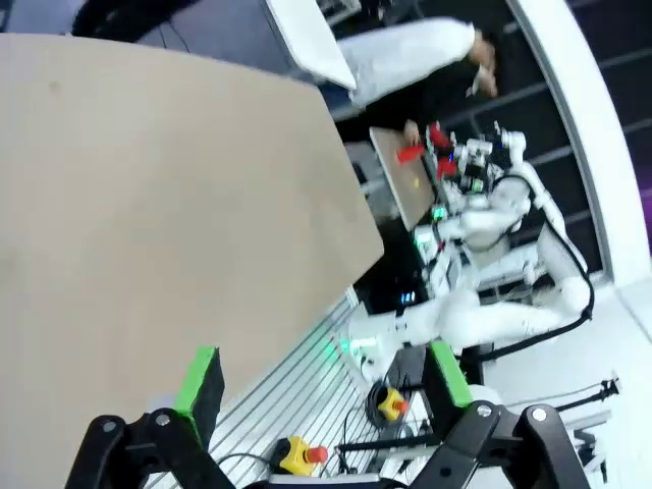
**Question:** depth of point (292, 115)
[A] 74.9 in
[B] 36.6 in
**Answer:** B

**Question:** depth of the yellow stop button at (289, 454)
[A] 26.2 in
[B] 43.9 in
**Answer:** A

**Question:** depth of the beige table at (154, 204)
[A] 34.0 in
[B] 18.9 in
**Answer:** B

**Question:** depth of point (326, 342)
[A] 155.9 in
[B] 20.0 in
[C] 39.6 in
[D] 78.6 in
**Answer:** C

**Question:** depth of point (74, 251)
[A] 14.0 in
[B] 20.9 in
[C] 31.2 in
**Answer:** A

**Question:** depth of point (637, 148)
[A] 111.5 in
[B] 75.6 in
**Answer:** A

